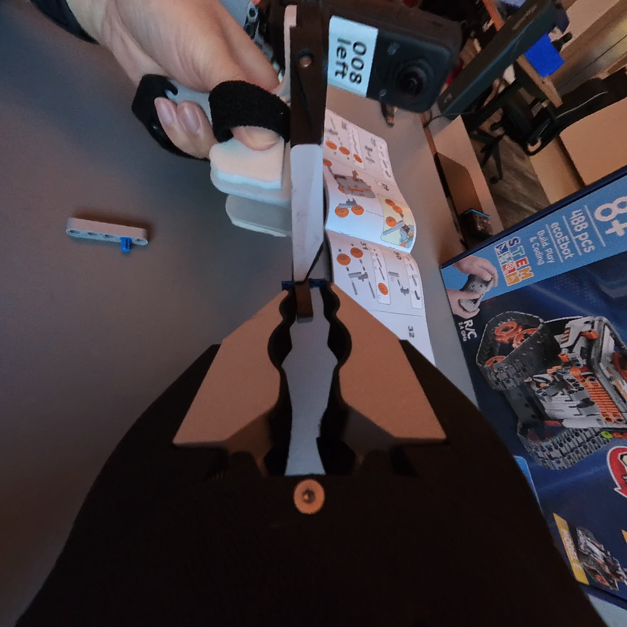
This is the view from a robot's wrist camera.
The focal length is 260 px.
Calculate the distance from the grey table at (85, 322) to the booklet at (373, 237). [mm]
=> They're about 257 mm apart.
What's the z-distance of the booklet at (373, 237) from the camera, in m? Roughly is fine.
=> 0.29 m.
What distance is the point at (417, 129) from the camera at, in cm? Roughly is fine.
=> That's 45 cm.
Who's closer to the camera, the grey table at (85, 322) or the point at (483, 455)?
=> It looks like the point at (483, 455) is nearer.
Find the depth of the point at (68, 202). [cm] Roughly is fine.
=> Depth: 16 cm.
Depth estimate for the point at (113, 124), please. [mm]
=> Around 189 mm.
